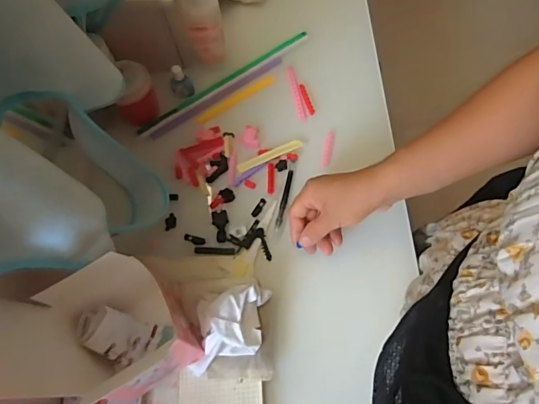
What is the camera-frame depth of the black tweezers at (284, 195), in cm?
53.8
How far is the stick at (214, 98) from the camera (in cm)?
60.1
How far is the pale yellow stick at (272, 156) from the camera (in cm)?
56.2
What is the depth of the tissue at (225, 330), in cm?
44.4
